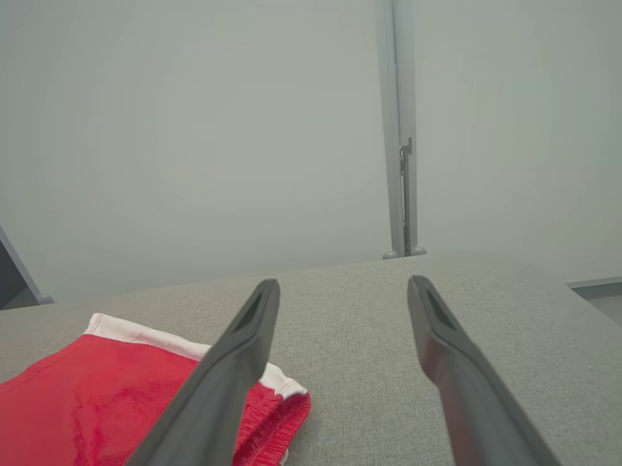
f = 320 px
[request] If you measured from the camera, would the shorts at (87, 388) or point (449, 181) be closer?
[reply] The shorts at (87, 388)
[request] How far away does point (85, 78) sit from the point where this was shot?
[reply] 65.4 centimetres
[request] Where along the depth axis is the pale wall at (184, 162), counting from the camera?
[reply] 71.3 centimetres
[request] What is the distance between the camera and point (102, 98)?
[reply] 66.7 centimetres
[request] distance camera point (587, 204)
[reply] 71.3 centimetres
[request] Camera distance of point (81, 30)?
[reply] 62.2 centimetres
